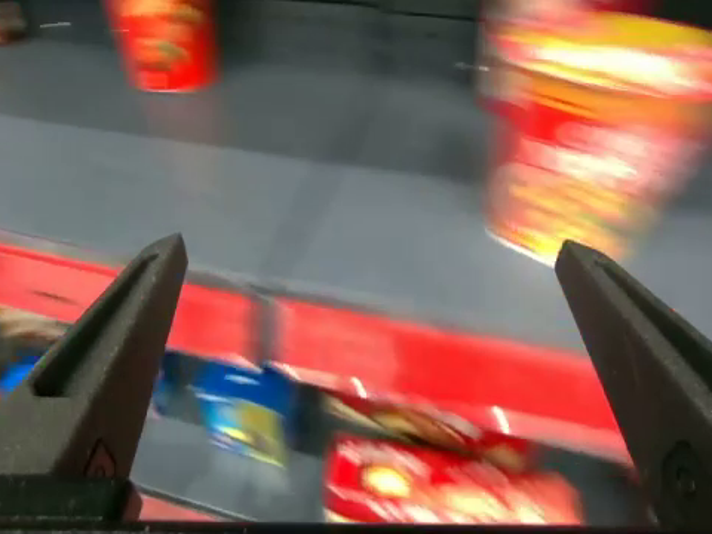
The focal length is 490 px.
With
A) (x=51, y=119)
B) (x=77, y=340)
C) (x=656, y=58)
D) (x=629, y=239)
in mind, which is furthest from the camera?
(x=51, y=119)

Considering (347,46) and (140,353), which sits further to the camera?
(347,46)

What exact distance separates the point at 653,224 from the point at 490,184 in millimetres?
102

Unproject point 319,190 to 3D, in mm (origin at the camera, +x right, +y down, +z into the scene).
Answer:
(-24, -51, 329)

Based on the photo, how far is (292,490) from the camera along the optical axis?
1.925ft

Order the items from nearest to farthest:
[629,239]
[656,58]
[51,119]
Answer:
[656,58] < [629,239] < [51,119]

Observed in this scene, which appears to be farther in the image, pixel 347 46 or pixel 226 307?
pixel 347 46

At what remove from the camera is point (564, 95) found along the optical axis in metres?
0.229

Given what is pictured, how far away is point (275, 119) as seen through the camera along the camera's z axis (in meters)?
0.400

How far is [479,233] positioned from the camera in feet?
0.982

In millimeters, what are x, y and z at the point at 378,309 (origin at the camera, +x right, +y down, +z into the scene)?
(12, 23, 261)

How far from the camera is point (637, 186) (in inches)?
10.02

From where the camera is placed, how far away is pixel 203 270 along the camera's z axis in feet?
0.906

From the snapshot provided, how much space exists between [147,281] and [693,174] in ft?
1.258

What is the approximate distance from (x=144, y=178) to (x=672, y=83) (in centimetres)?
31.0

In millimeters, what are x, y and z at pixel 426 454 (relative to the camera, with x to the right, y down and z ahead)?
(71, 189, 494)

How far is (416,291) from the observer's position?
0.264 metres

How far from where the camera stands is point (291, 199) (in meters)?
0.321

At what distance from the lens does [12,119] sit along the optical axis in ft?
1.317

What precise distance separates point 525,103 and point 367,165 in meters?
0.133

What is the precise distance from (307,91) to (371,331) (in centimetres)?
26.2

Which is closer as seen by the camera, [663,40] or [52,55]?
[663,40]

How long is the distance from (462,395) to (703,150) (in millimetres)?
278
